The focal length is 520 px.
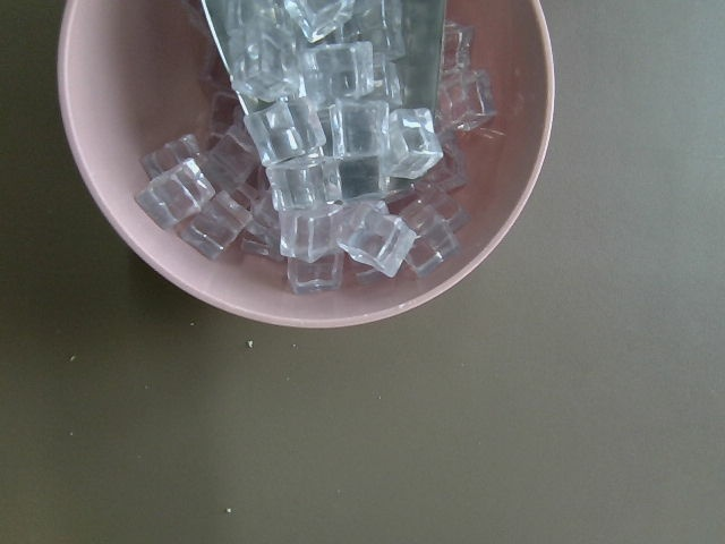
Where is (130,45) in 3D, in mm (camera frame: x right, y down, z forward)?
(-105, -101, 235)

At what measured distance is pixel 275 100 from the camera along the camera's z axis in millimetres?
220

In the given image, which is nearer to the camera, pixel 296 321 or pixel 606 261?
pixel 296 321

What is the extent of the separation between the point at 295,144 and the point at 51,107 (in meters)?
0.165

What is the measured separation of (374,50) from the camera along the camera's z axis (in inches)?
8.86

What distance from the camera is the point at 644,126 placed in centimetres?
33.3

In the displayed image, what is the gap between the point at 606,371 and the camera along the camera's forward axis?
13.23 inches

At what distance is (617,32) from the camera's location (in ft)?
1.077

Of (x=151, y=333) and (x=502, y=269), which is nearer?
(x=151, y=333)

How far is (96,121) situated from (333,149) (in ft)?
0.321

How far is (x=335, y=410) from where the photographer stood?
0.316 m

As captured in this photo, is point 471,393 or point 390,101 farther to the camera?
point 471,393

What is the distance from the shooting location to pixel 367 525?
1.052 ft

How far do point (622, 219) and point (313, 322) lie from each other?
22.6 cm

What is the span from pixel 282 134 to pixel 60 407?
0.681 ft

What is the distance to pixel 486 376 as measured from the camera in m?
0.327

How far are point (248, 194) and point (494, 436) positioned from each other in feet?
0.691

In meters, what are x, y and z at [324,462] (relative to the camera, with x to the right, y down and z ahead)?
(-0.024, 0.116, 0.316)

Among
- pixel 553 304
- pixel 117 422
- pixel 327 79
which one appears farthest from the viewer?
pixel 553 304

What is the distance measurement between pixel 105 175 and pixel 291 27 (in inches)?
3.81

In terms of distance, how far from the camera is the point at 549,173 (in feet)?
1.072

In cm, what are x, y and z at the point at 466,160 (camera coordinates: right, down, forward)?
(5.4, -5.8, 27.8)

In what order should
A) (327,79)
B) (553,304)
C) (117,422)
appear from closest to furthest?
(327,79), (117,422), (553,304)
